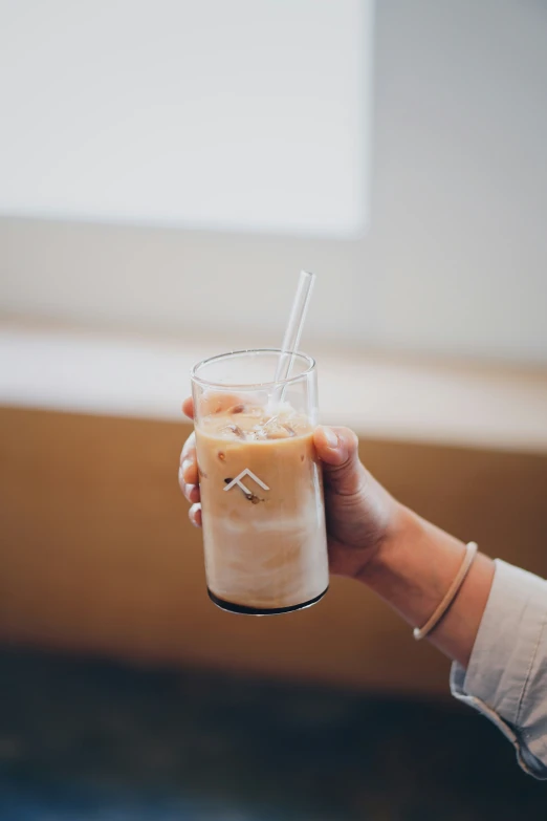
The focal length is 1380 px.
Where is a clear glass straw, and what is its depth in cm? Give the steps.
Pixel: (292, 333)
Edge pixels: (274, 408), (308, 272)
Span in pixels = sqrt((308 - 274)^2 + (408 - 272)^2) = 140 px
True span: about 7.6 cm
Depth = focal length * true span / span in pixels = 1380 * 7.6 / 140 = 74.9 cm
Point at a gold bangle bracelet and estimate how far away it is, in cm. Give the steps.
Pixel: (450, 592)
Edge pixels: (418, 641), (477, 545)
Span in pixels = sqrt((477 - 418)^2 + (641 - 545)^2) = 113 px
True span: about 6.6 cm
Depth = focal length * true span / span in pixels = 1380 * 6.6 / 113 = 80.6 cm
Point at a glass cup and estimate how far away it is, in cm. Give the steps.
Pixel: (259, 481)
Edge pixels: (248, 351), (269, 613)
Span in pixels = sqrt((269 - 248)^2 + (613 - 351)^2) = 263 px
True span: about 13.8 cm
Depth = focal length * true span / span in pixels = 1380 * 13.8 / 263 = 72.4 cm
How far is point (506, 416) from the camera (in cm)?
108.5
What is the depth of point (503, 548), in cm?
106.9
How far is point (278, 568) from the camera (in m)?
0.722
